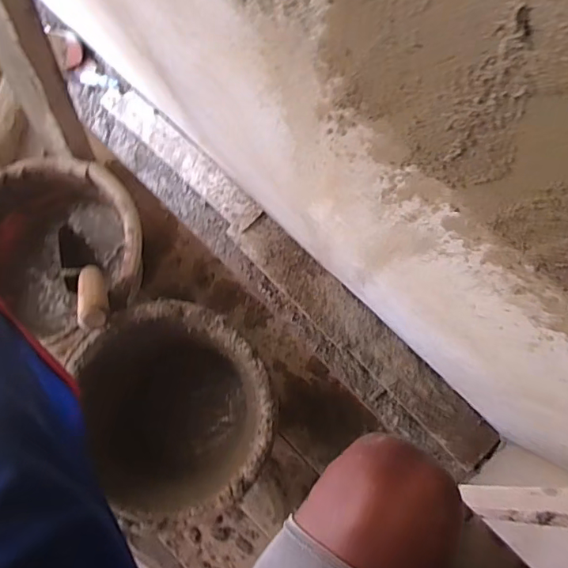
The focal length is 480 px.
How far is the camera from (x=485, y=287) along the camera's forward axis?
92.2 cm

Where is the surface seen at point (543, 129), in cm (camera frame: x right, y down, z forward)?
(24.8, -14.8, 46.3)

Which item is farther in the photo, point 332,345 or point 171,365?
point 332,345

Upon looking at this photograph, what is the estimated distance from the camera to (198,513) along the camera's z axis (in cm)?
54.1

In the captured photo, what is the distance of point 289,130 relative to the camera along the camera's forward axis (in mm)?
1129

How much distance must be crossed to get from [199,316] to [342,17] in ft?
1.30

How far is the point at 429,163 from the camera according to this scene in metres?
0.70

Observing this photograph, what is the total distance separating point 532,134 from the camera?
0.48 m

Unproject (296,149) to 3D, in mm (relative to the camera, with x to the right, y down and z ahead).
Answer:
(31, -339, 1224)

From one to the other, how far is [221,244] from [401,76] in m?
2.32

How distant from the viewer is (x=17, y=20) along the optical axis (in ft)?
1.53

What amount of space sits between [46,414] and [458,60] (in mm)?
472

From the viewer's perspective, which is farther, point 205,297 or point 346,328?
point 346,328

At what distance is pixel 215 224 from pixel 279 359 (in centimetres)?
220.8

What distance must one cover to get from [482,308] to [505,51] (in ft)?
2.38

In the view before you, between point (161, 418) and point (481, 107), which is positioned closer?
point (481, 107)

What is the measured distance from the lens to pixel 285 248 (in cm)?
271.6

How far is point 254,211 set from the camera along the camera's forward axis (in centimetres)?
274.1

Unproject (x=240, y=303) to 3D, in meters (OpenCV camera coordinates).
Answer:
(-0.067, 0.030, 0.743)

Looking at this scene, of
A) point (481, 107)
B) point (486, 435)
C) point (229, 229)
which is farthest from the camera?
point (229, 229)

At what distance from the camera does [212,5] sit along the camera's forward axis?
89.0 cm

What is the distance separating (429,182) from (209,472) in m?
0.55

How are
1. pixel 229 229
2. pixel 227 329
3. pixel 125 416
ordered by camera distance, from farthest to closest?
pixel 229 229 > pixel 125 416 > pixel 227 329
